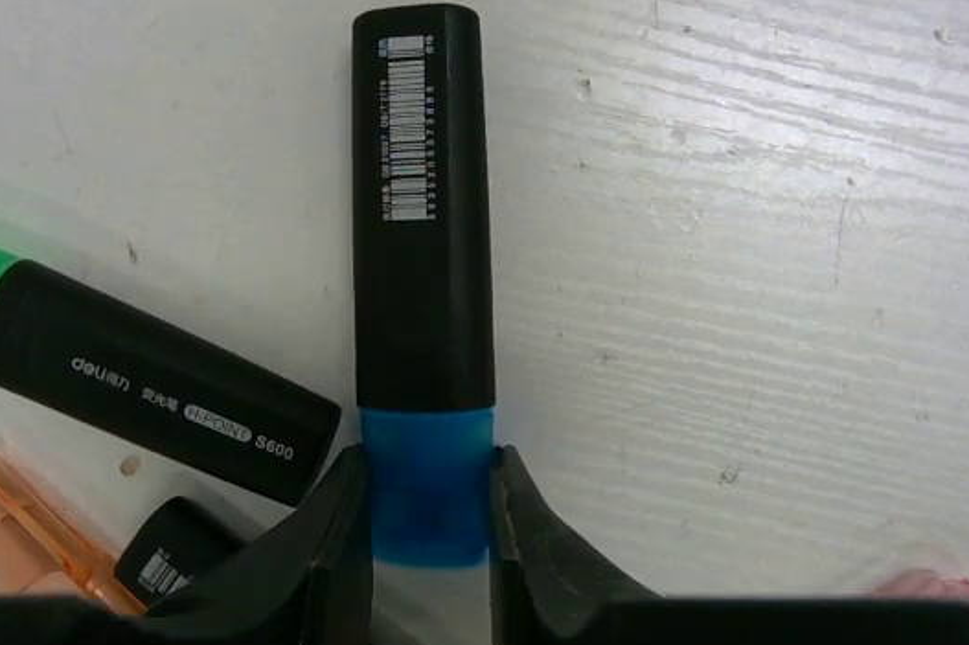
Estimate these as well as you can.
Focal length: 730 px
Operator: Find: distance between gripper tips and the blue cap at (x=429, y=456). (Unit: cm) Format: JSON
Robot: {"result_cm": 1.7}
